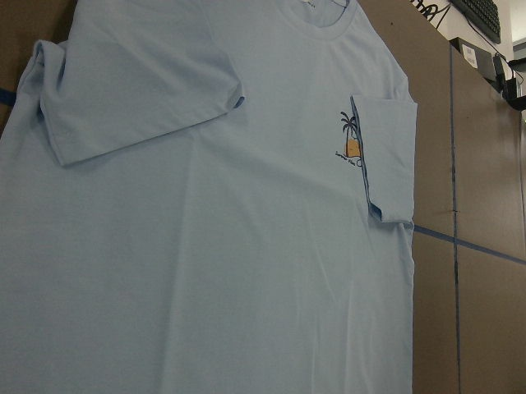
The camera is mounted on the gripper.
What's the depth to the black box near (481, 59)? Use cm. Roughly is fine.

99 centimetres

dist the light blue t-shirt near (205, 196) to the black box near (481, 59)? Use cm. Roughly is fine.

96 centimetres

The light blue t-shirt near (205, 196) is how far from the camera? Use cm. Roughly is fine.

34 centimetres

